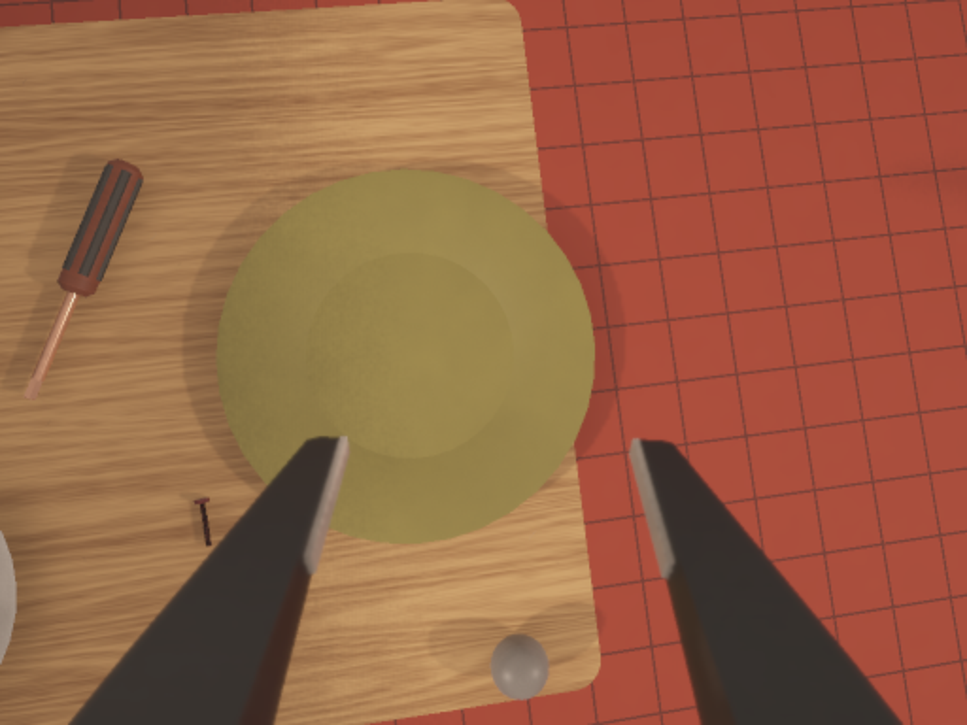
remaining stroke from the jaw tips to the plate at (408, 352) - 0.15 m.
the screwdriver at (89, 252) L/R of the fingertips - Left.
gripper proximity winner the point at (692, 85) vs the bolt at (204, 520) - The bolt at (204, 520).
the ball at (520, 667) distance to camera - 0.27 m.
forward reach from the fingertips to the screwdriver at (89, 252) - 0.16 m.
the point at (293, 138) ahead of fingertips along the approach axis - 0.23 m.
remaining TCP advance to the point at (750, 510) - 0.11 m.
